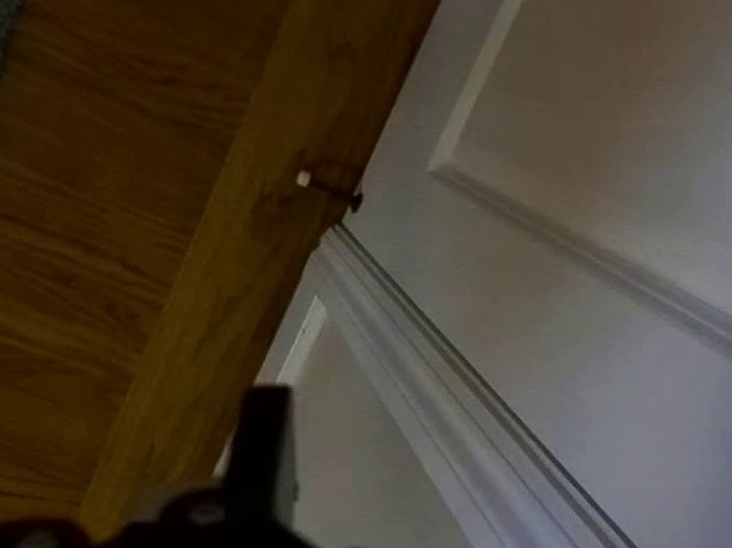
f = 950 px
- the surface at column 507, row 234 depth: 73.6 cm
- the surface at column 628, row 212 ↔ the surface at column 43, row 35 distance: 72.2 cm
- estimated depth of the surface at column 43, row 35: 105.6 cm
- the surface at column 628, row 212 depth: 59.3 cm
